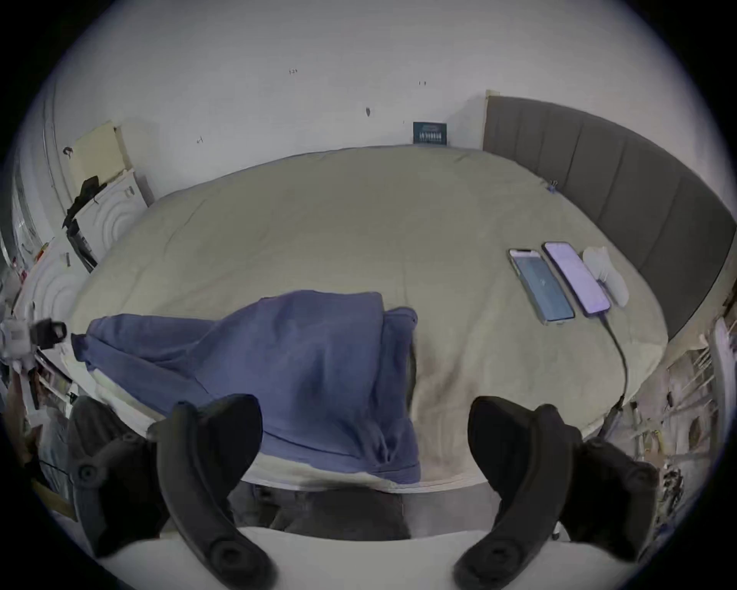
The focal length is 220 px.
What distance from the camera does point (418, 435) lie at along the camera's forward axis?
153mm

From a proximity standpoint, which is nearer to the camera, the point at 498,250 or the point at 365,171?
the point at 498,250

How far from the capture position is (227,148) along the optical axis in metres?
0.855

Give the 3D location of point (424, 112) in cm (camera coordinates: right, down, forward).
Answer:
(27.1, -88.9, 79.5)

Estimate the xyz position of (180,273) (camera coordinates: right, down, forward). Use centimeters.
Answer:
(-32.2, -3.8, 28.2)

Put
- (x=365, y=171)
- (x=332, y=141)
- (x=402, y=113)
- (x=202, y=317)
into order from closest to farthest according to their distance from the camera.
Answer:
(x=202, y=317) < (x=365, y=171) < (x=402, y=113) < (x=332, y=141)

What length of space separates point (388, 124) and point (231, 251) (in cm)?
98.6

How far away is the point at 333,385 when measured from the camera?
0.600ft

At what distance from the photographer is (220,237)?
34.2 centimetres

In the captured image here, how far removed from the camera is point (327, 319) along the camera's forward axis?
218 mm

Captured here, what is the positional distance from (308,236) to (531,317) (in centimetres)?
33.7

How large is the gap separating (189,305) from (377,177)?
0.480 meters

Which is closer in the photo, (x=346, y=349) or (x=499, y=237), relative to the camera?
(x=346, y=349)

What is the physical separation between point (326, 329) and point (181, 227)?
19.96 inches

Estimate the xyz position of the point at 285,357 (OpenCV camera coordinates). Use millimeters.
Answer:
(-80, 59, 195)

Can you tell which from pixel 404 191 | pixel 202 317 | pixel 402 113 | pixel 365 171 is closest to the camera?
pixel 202 317

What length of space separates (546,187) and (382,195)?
1.642ft

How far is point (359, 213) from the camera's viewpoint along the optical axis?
36.9cm

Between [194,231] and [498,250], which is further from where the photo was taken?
[194,231]

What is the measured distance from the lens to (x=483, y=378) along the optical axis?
0.182m

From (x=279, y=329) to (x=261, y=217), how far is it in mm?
281

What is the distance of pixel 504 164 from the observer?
585 mm

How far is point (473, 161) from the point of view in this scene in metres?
0.610
